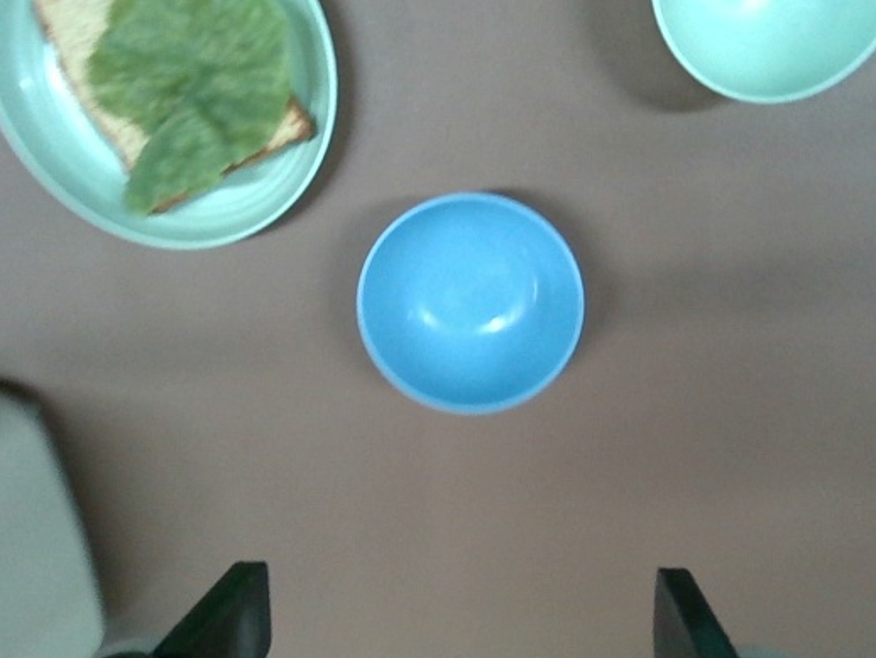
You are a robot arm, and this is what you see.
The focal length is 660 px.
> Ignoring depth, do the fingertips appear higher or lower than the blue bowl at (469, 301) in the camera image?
Lower.
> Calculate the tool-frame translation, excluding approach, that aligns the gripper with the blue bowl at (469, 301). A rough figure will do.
Left: 0.01 metres and up: 0.07 metres.
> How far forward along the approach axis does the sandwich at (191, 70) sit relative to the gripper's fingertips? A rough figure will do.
Approximately 0.22 metres.
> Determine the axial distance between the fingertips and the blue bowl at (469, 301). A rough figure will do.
Approximately 0.28 metres.
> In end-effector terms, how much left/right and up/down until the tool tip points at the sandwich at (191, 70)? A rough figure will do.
Left: 0.16 metres and up: 0.20 metres.
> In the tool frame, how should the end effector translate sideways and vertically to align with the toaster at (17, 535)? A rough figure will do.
Left: 0.31 metres and down: 0.08 metres.
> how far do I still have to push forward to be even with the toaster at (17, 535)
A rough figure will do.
Approximately 0.25 metres.
